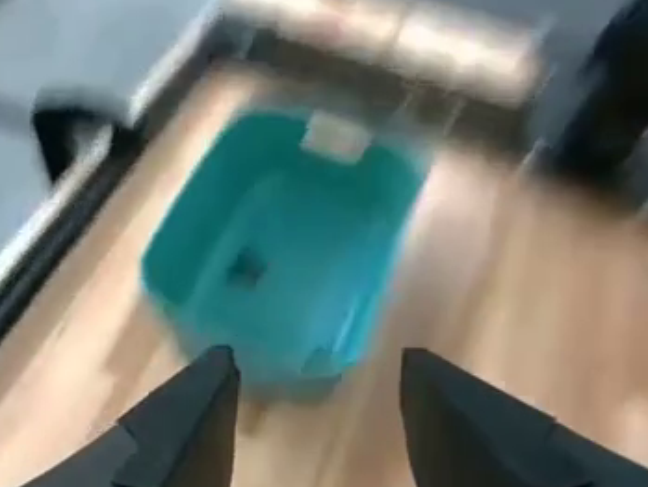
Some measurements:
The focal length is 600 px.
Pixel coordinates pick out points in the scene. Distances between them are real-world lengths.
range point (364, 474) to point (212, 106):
0.35 m
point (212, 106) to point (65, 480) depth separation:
0.50 m
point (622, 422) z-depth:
0.42 m
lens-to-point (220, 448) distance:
0.08 m
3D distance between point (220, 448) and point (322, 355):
0.33 m
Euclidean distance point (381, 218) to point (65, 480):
0.43 m
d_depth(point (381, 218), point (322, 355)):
0.07 m
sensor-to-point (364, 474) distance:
0.38 m
